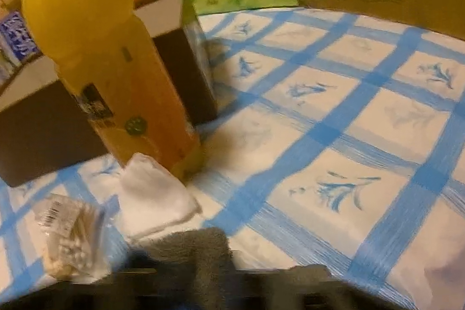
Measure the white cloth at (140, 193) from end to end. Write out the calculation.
True size ≈ 6.8 cm
Endpoints: (121, 171), (168, 226)
Size in pixels = sqrt((168 - 121)^2 + (226 - 171)^2) = 72 px
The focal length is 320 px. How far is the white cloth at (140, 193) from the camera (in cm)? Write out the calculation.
Distance from the camera = focal length * true size / size in pixels = 320 * 6.8 / 72 = 30.2 cm
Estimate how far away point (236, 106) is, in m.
0.36
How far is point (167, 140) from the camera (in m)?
0.28
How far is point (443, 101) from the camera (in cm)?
24.8
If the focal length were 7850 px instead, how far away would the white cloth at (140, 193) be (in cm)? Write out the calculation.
Distance from the camera = focal length * true size / size in pixels = 7850 * 6.8 / 72 = 741.4 cm
